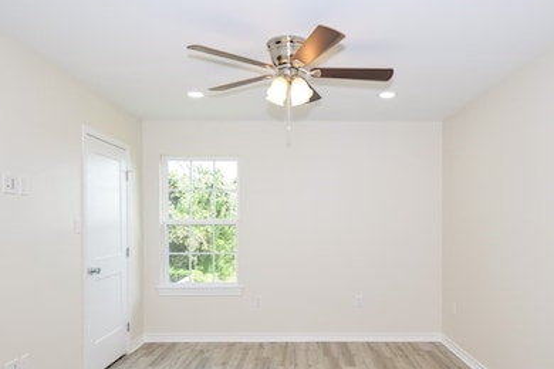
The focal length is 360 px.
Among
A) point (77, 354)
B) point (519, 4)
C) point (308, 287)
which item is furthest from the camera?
point (308, 287)

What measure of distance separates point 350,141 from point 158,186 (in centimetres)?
226

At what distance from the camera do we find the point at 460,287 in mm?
3517

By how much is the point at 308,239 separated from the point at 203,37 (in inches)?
97.1

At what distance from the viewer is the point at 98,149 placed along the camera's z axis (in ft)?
11.0

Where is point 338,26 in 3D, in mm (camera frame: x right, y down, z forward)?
(365, -896, 2212)

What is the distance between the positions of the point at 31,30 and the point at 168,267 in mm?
2663

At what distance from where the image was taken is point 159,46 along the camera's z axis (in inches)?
98.7

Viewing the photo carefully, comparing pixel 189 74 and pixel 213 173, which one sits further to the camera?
pixel 213 173

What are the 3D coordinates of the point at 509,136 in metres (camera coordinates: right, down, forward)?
(1.84, -0.36, 2.84)

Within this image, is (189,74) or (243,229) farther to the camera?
(243,229)

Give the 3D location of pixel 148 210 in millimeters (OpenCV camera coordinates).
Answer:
(-1461, 325, 4238)

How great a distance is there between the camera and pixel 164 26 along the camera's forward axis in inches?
89.1

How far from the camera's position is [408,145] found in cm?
421

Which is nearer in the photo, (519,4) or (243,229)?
(519,4)

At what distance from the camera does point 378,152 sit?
4.22 metres

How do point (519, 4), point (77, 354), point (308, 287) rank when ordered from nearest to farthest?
point (519, 4) < point (77, 354) < point (308, 287)

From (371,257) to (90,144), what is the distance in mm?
3042

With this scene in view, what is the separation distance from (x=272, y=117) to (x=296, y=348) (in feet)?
8.37

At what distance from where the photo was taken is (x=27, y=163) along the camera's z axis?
2469mm

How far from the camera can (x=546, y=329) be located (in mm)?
2209

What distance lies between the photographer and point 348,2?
1986 mm

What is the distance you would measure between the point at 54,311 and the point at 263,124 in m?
2.74
